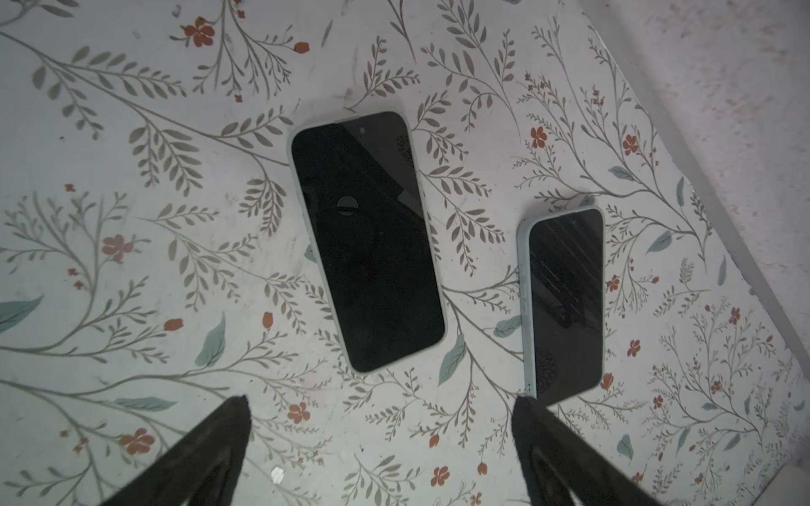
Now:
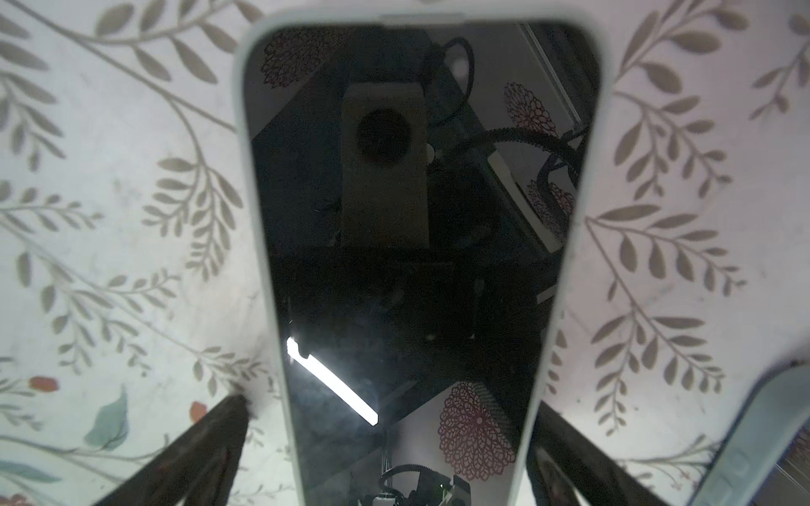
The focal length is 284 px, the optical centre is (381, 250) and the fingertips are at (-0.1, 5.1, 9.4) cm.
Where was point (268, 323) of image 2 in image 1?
[308, 249]
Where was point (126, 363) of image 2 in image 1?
[226, 296]
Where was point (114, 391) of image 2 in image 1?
[217, 318]
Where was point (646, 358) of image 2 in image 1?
[470, 231]
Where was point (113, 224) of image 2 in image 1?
[223, 215]
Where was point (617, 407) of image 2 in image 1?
[469, 260]
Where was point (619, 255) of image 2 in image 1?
[442, 188]
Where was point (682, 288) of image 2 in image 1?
[470, 197]
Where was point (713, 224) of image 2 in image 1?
[470, 169]
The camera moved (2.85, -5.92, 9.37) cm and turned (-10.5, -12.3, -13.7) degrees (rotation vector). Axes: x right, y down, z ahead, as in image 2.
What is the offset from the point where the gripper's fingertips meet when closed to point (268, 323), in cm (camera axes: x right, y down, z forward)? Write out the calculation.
Same point in image 1: (308, 249)
Lens distortion: small
With the camera's turn undone = (308, 249) rotated by (10.5, 12.3, 13.7) degrees = (378, 187)
Parallax in y = 187 − 323 = -136 px
Pixels from centre = 187 − 250 = -63 px
Depth = (focal length × move down − pixels from centre × move ahead) / parallax = (284 × (-5.92) − (-63) × 9.37) / (-136) = (-1681.28 − (-590.31)) / (-136) = -1090.97 / (-136) = 8.0 cm
Right of the camera ≈ -3.2 cm
Down from the camera ≈ 1.9 cm
Offset = (right, down, depth) − fingertips = (-3.2, 1.9, 8.0) − (-0.1, 5.1, 9.4) = (-3.1, -3.2, -1.4) cm
Between the fingers? no
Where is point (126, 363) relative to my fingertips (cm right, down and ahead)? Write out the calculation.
Same point in image 1: (226, 296)
Lens distortion: small
With the camera's turn undone = (226, 296) rotated by (10.5, 12.3, 13.7) degrees = (298, 214)
Parallax in x = 298 − 126 = 172 px
Pixels from centre = 298 − 381 = -83 px
Depth = (focal length × move right − pixels from centre × move ahead) / parallax = (284 × 2.85 − (-83) × 9.37) / 172 = (809.4 − (-777.71)) / 172 = 1587.11 / 172 = 9.2 cm
Right of the camera ≈ -8.3 cm
Down from the camera ≈ 3.5 cm
Offset = (right, down, depth) − fingertips = (-8.3, 3.5, 9.2) − (-0.1, 5.1, 9.4) = (-8.2, -1.6, -0.2) cm
Between the fingers? no
